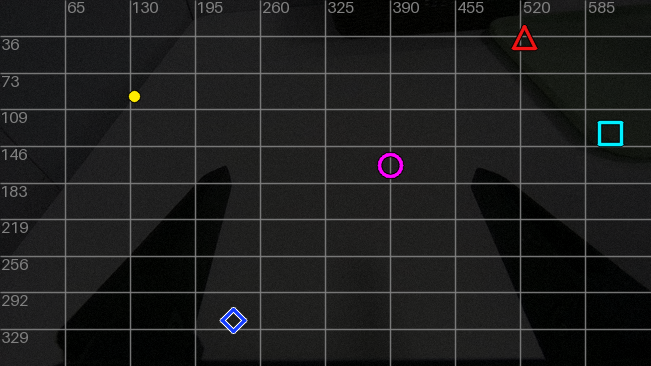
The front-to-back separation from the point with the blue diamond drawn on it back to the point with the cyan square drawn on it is 8 centimetres.
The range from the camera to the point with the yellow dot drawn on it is 39 centimetres.
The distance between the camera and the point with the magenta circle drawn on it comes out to 26 centimetres.
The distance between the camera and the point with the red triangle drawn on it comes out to 39 centimetres.
